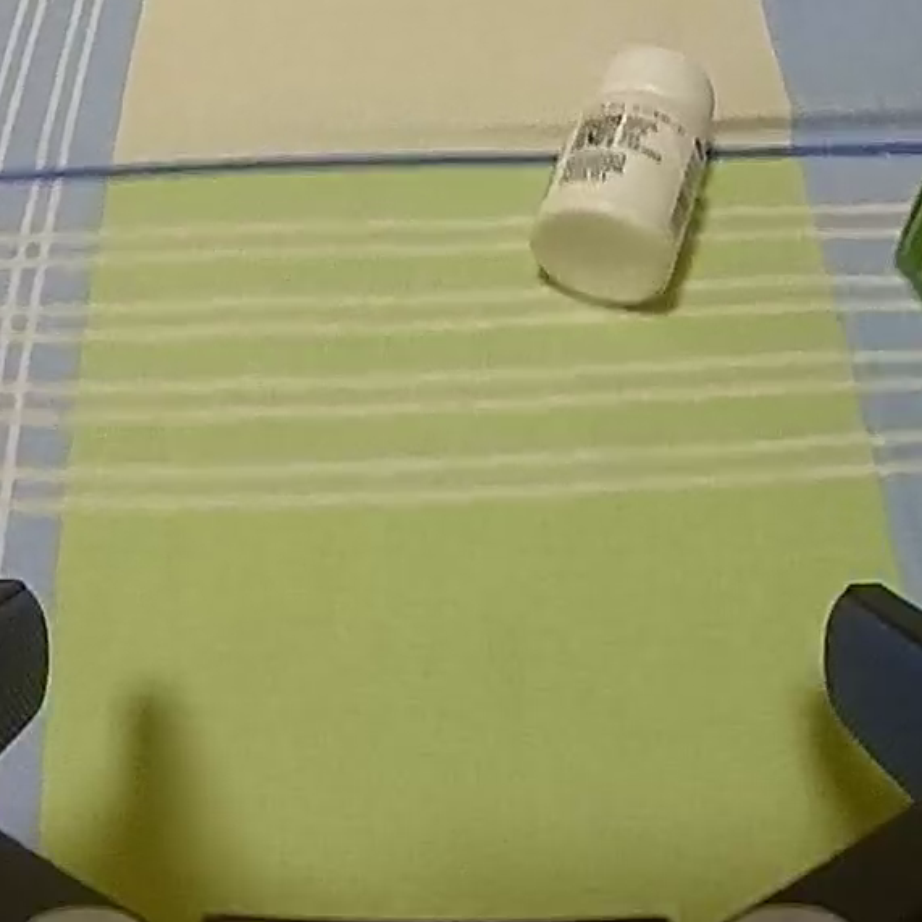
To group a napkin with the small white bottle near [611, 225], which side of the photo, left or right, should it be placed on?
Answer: right
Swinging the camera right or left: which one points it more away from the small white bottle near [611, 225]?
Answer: left
